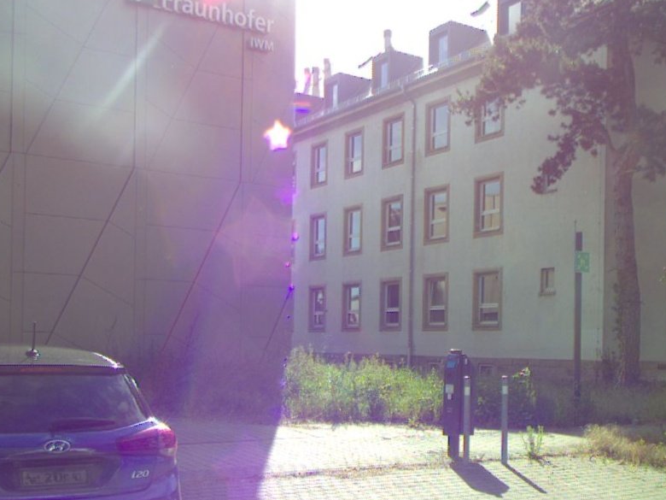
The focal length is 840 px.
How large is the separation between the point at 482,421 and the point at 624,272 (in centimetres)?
1121

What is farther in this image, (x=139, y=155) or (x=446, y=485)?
(x=139, y=155)

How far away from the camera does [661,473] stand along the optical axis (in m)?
10.0

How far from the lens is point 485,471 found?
9.85m

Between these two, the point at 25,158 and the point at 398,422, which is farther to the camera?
the point at 25,158

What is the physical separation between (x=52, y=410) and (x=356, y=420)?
386 inches

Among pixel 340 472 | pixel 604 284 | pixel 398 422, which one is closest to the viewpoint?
pixel 340 472

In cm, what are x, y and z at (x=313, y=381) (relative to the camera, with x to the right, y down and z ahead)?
(-39, 248, 1635)

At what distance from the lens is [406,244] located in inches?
1418

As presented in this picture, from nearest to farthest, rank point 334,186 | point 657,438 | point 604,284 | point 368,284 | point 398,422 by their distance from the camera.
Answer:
point 657,438, point 398,422, point 604,284, point 368,284, point 334,186

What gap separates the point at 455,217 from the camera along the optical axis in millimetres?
33820

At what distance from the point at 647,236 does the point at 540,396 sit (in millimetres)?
15493

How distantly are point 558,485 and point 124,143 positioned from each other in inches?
523

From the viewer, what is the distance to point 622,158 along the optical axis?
950 inches

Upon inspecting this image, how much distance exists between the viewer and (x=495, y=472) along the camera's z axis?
32.2ft

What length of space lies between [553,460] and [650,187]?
20.9 meters

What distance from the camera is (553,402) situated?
15.6 metres

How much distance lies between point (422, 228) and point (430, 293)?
9.18 feet

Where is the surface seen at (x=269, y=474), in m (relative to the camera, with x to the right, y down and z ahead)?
(-0.69, 2.35, 8.93)

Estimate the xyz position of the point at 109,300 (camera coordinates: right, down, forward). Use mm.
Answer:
(-5029, 1097, 18602)

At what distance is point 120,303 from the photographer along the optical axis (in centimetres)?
1872

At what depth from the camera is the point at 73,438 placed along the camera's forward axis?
4477mm

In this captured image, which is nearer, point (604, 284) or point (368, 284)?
point (604, 284)
